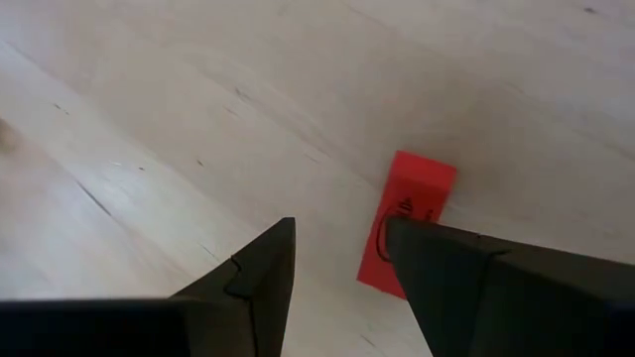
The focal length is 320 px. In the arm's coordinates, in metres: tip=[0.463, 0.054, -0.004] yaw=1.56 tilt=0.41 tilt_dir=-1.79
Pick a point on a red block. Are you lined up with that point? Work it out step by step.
Red block: at (421, 182)
Where the gripper would land: (349, 229)
Error right in the image ≈ 0.022 m
Error up in the image ≈ 0.019 m
Image right, in the arm's axes = (cos(yaw), sin(yaw)) = (cos(1.56), sin(1.56)) = (0.011, 1.000)
Image up, in the arm's axes = (-sin(yaw), cos(yaw)) = (-1.000, 0.011)
Move = error right × image right + error up × image up = 0.022 × (0.011, 1.000) + 0.019 × (-1.000, 0.011) = (-0.019, 0.022) m
Target = tip + move = (0.463, 0.054) + (-0.019, 0.022) = (0.444, 0.076) m
Distance to move = √((-0.019)² + 0.022²) = 0.029 m
Lined up (within 0.02 m)? 0.029 ≥ 0.02, so no
